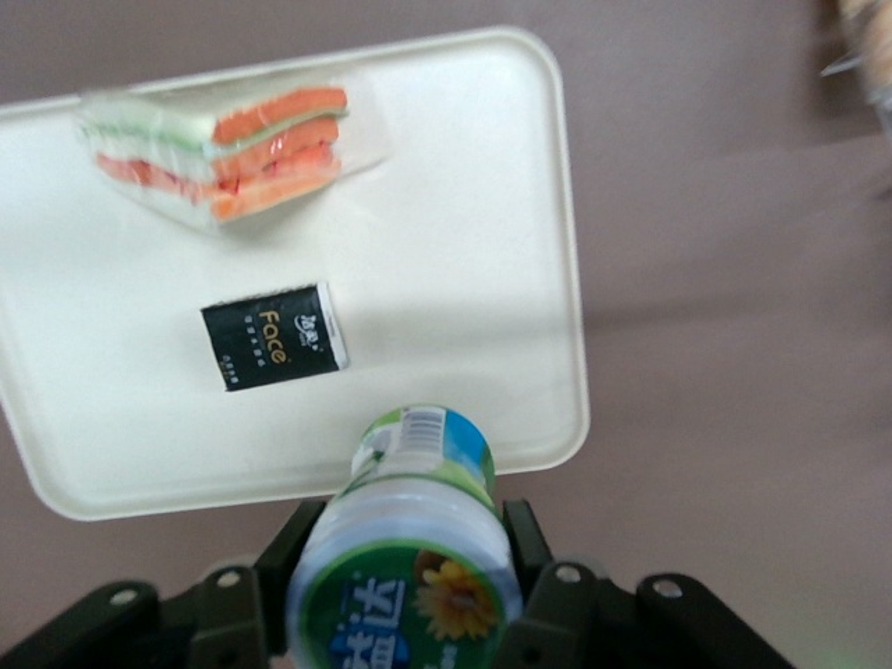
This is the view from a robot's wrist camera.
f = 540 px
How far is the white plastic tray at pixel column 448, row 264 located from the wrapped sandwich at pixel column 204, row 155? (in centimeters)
15.3 cm.
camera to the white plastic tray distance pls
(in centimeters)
33.3 cm.
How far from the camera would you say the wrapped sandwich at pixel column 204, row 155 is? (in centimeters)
22.0 cm.
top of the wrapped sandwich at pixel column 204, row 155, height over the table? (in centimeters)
10.4 cm.
